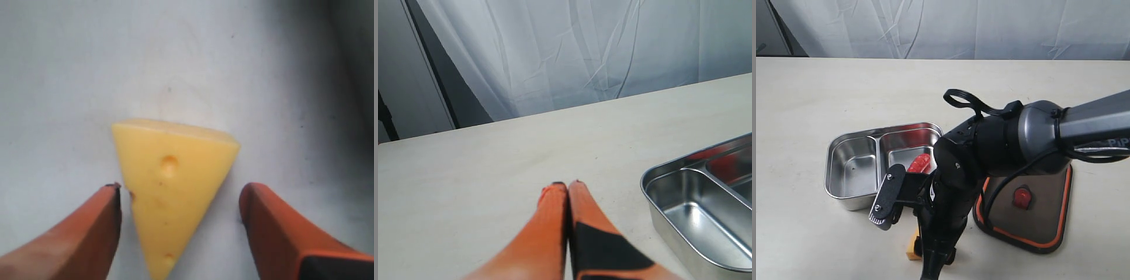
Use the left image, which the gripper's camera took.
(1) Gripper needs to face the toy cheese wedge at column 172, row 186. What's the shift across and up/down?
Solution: Left: 0.00 m; up: 0.01 m.
